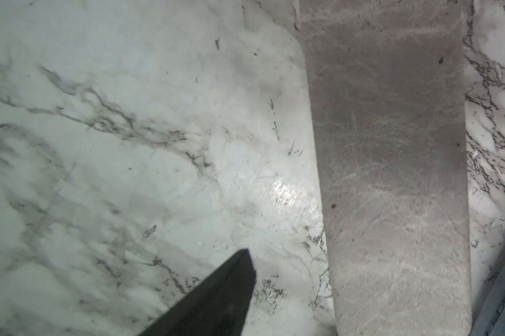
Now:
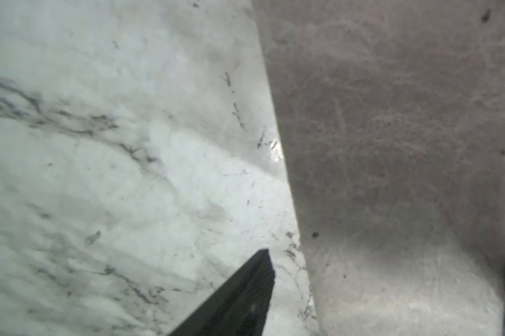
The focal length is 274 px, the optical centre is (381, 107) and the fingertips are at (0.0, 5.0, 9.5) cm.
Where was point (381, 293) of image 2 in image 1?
[379, 255]
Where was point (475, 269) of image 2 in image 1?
[446, 234]
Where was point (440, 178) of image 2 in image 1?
[418, 163]
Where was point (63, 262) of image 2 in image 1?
[120, 254]
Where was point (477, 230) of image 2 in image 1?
[445, 202]
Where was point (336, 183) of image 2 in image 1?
[349, 166]
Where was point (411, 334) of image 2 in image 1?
[402, 292]
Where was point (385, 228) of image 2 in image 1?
[382, 201]
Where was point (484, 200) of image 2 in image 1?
[448, 179]
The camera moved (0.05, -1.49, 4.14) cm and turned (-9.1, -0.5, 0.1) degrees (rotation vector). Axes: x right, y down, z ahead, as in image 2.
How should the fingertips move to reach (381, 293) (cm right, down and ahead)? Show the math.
In image 1: (379, 255)
Lens distortion: small
With the camera's turn undone = (379, 255) rotated by (9.1, 0.5, -0.1) degrees = (382, 203)
Disparity in y = 203 - 293 = -90 px
Pixels from centre = 203 - 107 = 96 px
Depth = (focal length * move down - pixels from centre * move ahead) / disparity = (274 * (-1.49) - 96 * 4.14) / (-90) = (-408.26 - 397.44) / (-90) = -805.7 / (-90) = 9.0 cm
Right of the camera ≈ 0.0 cm
Down from the camera ≈ 5.7 cm
Offset = (right, down, depth) - fingertips = (0.0, 5.7, 9.0) - (0.0, 5.0, 9.5) = (0.0, 0.7, -0.5) cm
Would closing now pinch that exact spot? yes
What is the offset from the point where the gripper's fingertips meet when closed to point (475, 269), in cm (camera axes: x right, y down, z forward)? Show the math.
In image 1: (446, 234)
Lens distortion: small
With the camera's turn undone = (446, 234) rotated by (9.1, 0.5, -0.1) degrees = (445, 184)
Disparity in y = 184 - 269 = -85 px
Pixels from centre = 184 - 107 = 77 px
Depth = (focal length * move down - pixels from centre * move ahead) / disparity = (274 * (-1.49) - 77 * 4.14) / (-85) = (-408.26 - 318.78) / (-85) = -727.04 / (-85) = 8.6 cm
Right of the camera ≈ 2.9 cm
Down from the camera ≈ 4.7 cm
Offset = (right, down, depth) - fingertips = (2.9, 4.7, 8.6) - (0.0, 5.0, 9.5) = (2.9, -0.3, -0.9) cm
Would closing now pinch that exact spot? maybe
